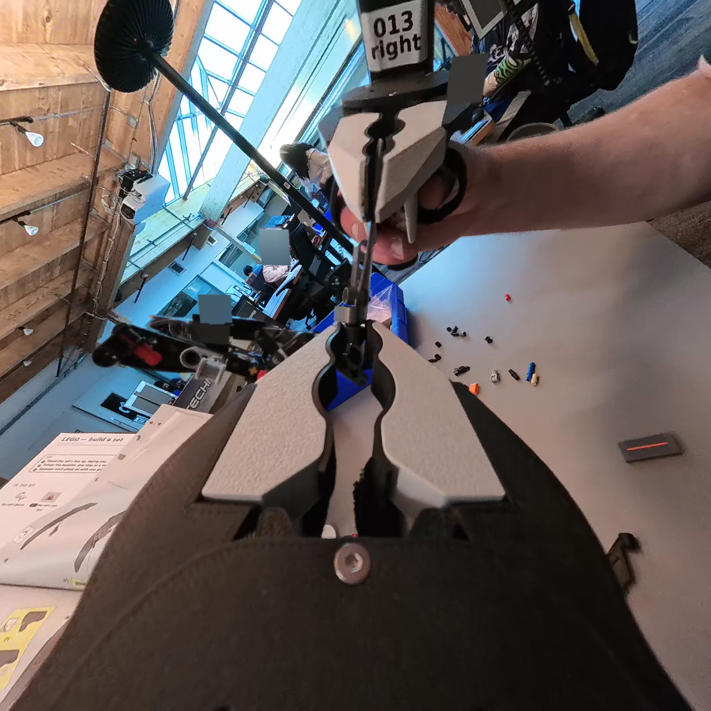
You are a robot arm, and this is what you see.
Q1. Quick sanity check: point 634,383 more than 10 centimeters out from the camera? Return a boolean.
A1. True

Q2. Compared to point 247,355, how much farther from the lens is point 54,562? I need it in cm.
A2. About 13.8 centimeters.

Q3. how far away is point 436,246 from the camera in this shot
I need it in cm.
A3. Maybe 24.4 centimeters.

Q4. Guess how far point 500,137 is from the lens. I need it in cm.
A4. Roughly 157.3 centimeters from the viewpoint.

Q5. Please report the distance between the lens and point 186,62. I need it in cm.
A5. I'd say 333.0 centimeters.

Q6. Point 67,120 is how far from the camera? I need it in cm.
A6. Somewhere near 323.2 centimeters.

